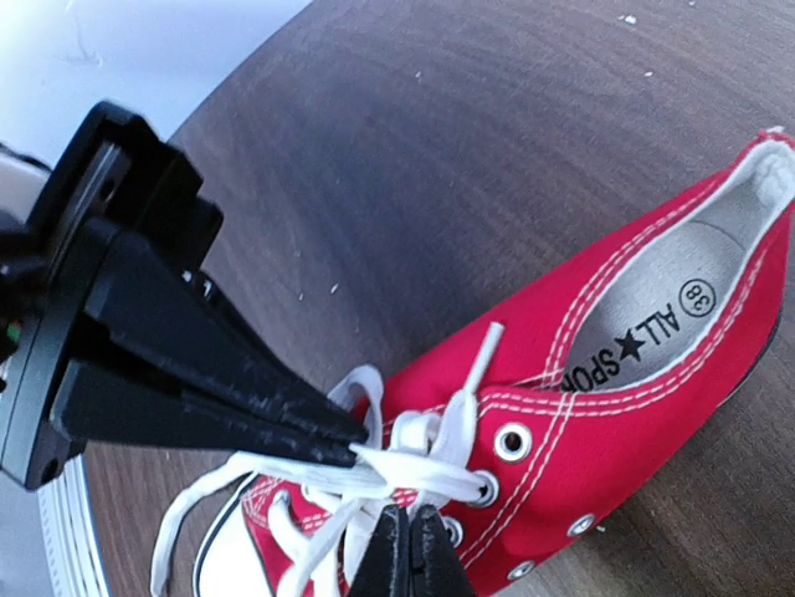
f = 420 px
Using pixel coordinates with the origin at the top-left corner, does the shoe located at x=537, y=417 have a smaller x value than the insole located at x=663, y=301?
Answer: yes
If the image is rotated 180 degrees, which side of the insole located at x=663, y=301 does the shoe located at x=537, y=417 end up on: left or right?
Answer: right
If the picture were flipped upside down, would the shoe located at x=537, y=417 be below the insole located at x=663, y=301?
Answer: no
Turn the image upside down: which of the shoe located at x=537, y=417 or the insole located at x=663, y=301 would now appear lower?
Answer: the insole
